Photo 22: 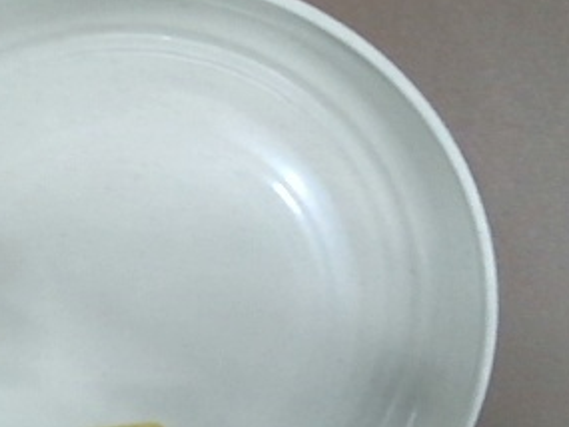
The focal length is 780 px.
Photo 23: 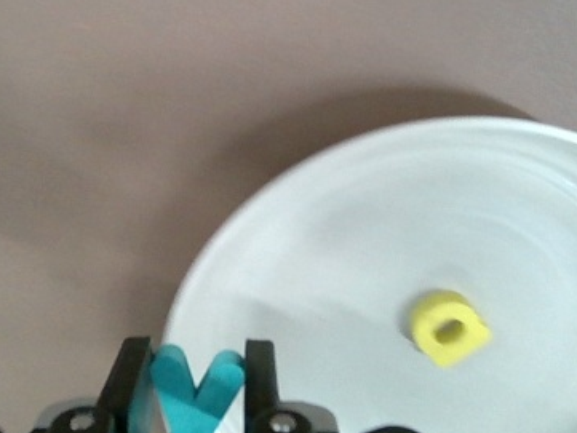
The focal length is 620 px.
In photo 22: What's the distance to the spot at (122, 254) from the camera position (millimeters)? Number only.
210
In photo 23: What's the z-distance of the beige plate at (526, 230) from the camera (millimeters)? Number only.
229
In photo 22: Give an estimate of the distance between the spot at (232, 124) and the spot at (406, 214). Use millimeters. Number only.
54
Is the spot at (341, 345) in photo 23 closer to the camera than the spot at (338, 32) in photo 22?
no
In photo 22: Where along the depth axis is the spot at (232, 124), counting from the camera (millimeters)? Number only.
208
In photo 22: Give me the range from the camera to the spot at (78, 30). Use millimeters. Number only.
187
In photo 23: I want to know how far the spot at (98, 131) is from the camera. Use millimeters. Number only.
208
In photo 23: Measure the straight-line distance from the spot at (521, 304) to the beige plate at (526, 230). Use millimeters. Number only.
31
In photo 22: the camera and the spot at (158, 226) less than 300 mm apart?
yes
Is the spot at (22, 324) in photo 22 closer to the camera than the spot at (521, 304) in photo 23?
yes
